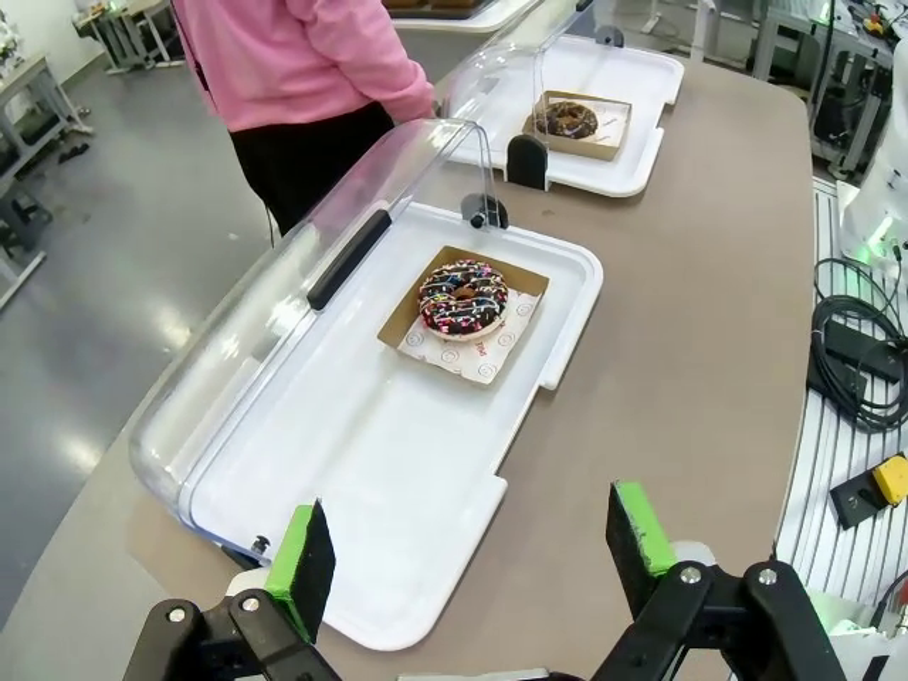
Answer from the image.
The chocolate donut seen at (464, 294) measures 9 centimeters across.
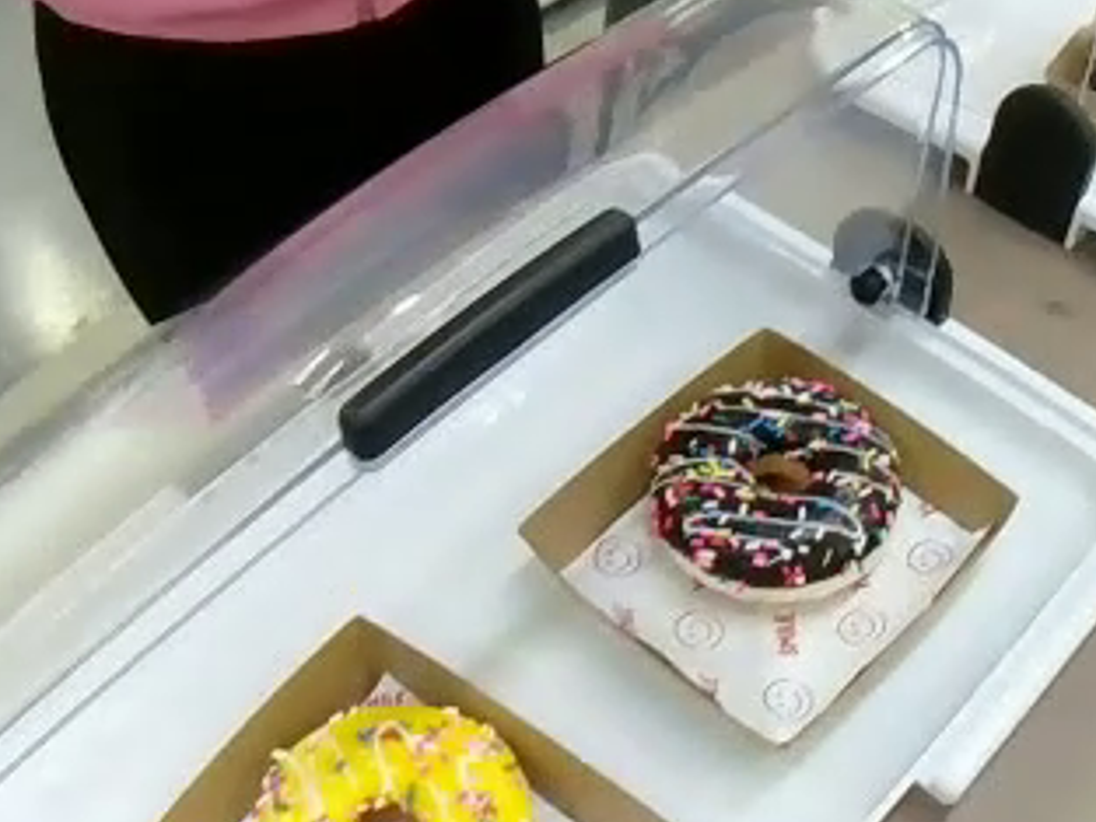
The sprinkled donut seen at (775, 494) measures 9 centimeters across.
